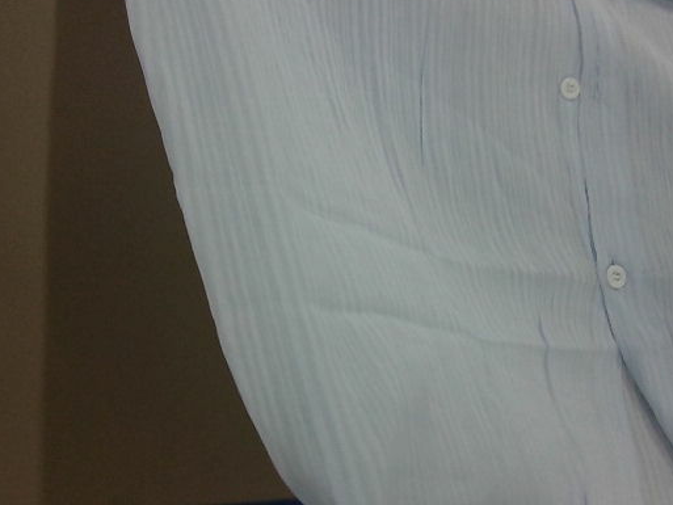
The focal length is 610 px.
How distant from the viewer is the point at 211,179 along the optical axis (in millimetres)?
210

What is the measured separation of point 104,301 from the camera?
253mm

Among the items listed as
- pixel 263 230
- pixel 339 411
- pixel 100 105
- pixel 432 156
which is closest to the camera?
pixel 339 411

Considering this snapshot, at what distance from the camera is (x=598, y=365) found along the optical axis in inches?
12.25

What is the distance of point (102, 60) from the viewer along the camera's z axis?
0.27 m

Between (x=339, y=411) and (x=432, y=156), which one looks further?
(x=432, y=156)

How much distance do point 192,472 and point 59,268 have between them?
10.1cm

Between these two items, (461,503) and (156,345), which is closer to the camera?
(461,503)

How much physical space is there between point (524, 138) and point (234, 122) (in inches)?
6.60

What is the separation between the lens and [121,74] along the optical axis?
0.27 m

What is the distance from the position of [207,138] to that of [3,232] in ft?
0.33

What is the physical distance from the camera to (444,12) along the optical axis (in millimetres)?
319

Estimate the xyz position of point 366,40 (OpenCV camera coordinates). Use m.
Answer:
(0.015, -0.105, 0.301)

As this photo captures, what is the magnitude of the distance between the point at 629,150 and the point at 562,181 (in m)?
0.05

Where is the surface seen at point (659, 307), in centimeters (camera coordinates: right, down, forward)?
(17.3, 3.0, 32.9)

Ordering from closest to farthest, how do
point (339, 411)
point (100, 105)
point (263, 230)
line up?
point (339, 411), point (263, 230), point (100, 105)

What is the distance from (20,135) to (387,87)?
0.17m

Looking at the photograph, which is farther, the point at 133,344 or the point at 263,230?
the point at 133,344

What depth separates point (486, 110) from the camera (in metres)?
0.32

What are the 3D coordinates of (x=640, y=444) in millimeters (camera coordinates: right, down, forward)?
(155, 97, 312)

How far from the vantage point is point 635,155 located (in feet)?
1.13

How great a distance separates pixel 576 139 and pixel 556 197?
1.48 inches

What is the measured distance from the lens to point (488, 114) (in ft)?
1.04
